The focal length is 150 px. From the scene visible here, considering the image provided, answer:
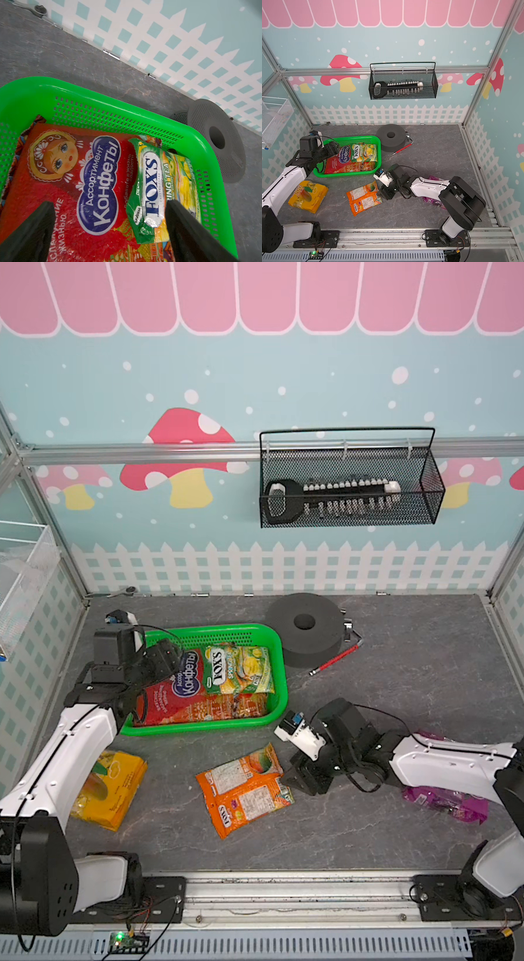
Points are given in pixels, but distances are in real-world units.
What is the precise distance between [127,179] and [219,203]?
0.547 ft

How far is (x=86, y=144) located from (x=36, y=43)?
264 millimetres

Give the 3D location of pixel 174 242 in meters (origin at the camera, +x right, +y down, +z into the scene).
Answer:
(0.023, 0.057, 0.086)

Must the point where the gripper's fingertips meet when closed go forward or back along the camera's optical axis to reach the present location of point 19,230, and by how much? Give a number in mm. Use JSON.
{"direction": "back", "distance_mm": 32}

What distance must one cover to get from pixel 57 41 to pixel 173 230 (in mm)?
403

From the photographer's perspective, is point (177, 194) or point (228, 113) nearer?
point (177, 194)

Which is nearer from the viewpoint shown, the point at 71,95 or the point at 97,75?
the point at 71,95

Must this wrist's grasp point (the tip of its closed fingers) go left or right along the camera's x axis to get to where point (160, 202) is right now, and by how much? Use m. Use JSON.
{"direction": "right", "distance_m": 0.056}

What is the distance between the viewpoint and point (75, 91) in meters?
0.202

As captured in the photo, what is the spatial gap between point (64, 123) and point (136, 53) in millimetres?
311

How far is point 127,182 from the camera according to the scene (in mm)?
230

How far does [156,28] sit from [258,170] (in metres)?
0.548

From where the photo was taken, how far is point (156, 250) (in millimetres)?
224

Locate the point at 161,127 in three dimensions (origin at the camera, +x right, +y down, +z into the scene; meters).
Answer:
(0.052, -0.007, 0.280)

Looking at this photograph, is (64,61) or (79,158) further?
(64,61)

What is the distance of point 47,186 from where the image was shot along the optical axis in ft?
0.569

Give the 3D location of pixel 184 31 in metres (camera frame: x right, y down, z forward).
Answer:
(0.129, -0.231, 0.384)

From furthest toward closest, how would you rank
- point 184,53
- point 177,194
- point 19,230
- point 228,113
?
point 228,113
point 184,53
point 177,194
point 19,230

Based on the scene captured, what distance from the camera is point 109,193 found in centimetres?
20.8

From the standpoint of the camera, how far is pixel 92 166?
0.672 feet

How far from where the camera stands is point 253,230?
1.479 feet

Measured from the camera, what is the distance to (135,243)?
20.9cm

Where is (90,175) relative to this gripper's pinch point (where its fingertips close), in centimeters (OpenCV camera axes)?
(-4.2, 1.0, 10.4)

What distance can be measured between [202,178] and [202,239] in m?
0.269

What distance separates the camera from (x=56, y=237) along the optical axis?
158 mm

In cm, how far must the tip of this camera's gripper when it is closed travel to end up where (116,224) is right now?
12.6

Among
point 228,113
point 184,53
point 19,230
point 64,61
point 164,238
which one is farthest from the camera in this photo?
point 228,113
